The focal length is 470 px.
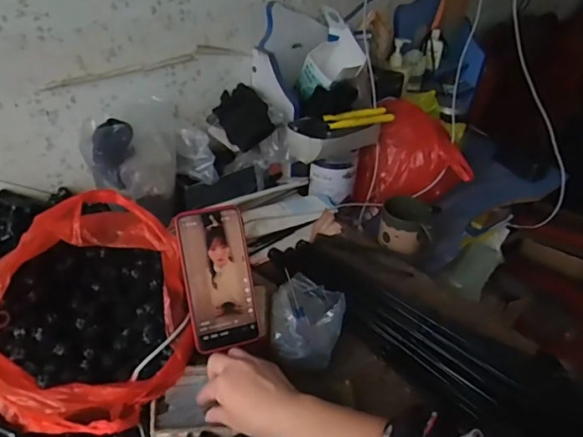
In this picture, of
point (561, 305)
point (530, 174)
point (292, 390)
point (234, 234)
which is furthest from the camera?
point (561, 305)

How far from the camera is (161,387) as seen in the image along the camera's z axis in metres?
0.513

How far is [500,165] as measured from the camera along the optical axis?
46.25 inches

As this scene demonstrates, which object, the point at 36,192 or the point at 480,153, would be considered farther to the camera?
the point at 480,153

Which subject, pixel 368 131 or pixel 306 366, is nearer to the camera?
pixel 306 366

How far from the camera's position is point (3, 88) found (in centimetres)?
66.7

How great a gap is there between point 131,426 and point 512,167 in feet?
3.430

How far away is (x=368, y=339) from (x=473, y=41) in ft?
3.312

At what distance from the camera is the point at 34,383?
1.533ft

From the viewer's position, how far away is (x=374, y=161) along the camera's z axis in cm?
95.3

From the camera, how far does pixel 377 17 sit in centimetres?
105.1

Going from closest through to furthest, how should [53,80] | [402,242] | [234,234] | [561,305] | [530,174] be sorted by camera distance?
[234,234] < [53,80] < [402,242] < [530,174] < [561,305]

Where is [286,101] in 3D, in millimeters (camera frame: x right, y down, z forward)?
(-10, -216, 872)

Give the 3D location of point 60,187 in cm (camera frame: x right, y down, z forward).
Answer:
(-38.1, -5.0, 78.6)

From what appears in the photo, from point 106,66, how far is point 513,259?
1247 mm

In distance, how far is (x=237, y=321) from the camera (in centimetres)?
55.5

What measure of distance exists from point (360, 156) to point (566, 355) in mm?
1110

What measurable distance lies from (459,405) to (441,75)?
924 millimetres

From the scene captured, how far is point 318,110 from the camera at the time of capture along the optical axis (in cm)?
90.7

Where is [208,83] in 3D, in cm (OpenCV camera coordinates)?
(-15.3, -25.2, 88.1)

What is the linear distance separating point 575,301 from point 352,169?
883 millimetres

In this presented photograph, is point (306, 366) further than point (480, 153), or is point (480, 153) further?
point (480, 153)

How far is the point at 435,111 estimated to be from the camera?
1.114 meters
